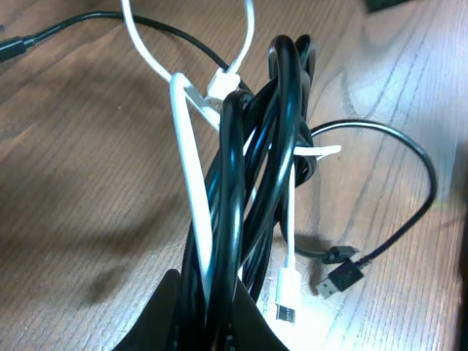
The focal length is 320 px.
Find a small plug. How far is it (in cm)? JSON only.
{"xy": [343, 277], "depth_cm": 23.8}
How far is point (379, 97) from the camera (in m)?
0.33
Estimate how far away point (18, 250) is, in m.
0.17
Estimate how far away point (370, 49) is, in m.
0.34
